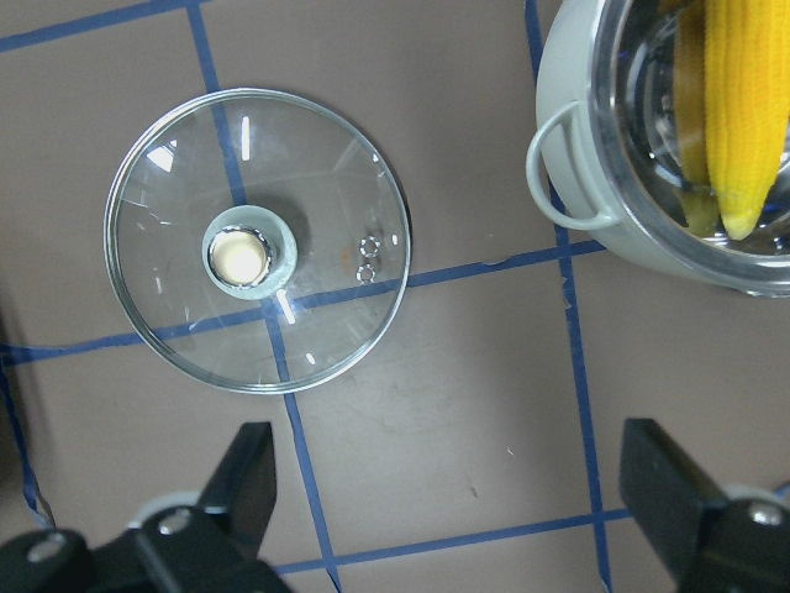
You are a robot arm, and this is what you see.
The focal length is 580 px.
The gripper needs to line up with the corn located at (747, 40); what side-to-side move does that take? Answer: 186 millimeters to the right
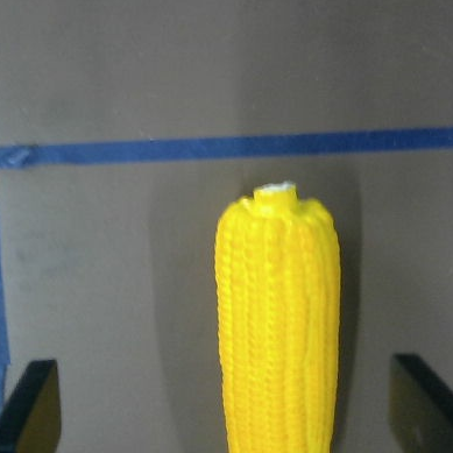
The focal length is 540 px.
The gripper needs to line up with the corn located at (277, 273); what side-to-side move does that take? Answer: 24 millimeters to the right
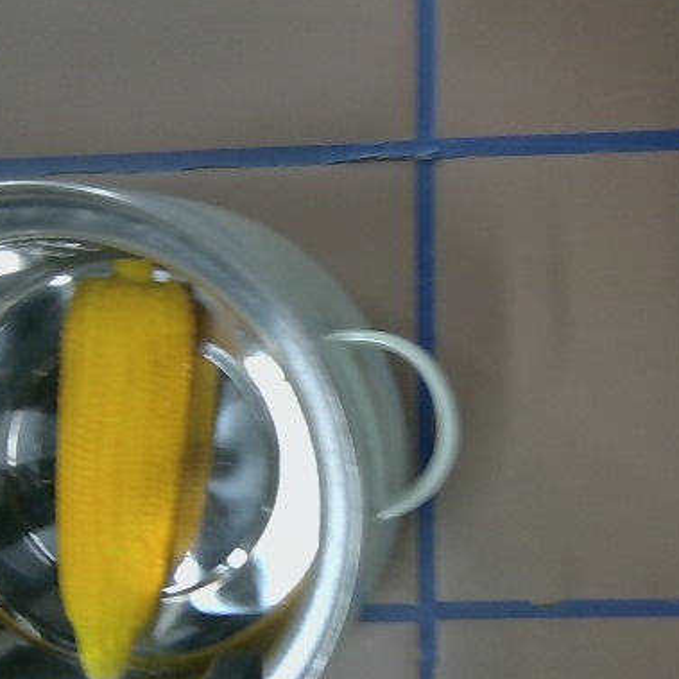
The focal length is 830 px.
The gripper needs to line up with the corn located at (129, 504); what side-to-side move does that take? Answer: 147 millimeters to the left
